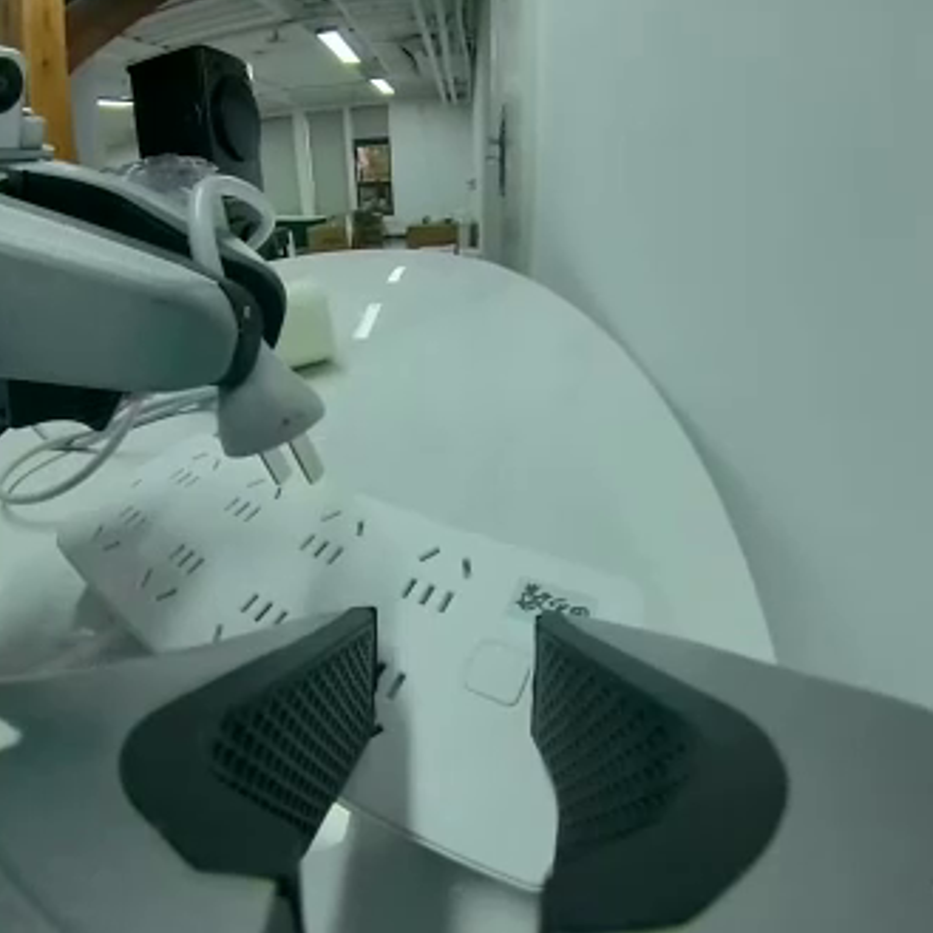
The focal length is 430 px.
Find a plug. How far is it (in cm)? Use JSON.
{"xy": [265, 404], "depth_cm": 9.8}
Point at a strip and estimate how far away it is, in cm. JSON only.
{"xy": [265, 543], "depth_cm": 14.5}
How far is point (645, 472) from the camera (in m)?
0.218
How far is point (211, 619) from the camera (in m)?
0.125
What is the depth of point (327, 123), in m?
4.001
